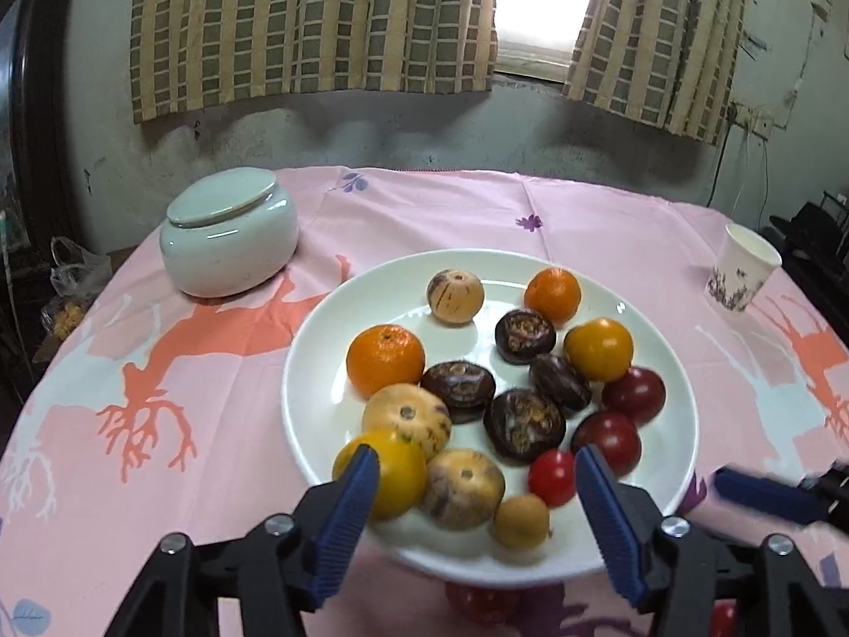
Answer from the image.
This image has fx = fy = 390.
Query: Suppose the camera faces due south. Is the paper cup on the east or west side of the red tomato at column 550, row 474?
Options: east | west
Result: west
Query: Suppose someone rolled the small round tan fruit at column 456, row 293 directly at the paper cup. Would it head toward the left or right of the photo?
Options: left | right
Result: right
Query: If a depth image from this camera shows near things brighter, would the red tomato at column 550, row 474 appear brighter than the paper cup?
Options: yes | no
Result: yes
